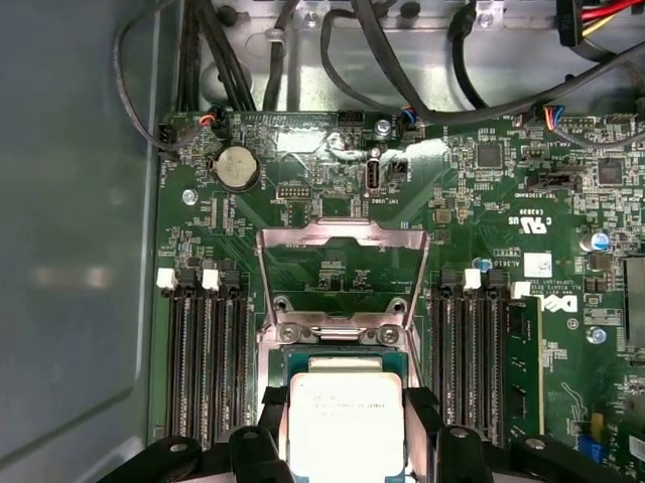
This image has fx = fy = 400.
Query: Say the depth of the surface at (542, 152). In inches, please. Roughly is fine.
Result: 8
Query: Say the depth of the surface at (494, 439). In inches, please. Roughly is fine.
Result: 7
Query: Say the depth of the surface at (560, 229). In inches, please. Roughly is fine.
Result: 7
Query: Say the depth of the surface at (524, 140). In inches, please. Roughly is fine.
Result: 8
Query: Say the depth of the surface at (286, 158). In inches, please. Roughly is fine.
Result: 8
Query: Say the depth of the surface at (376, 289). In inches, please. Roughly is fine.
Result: 8
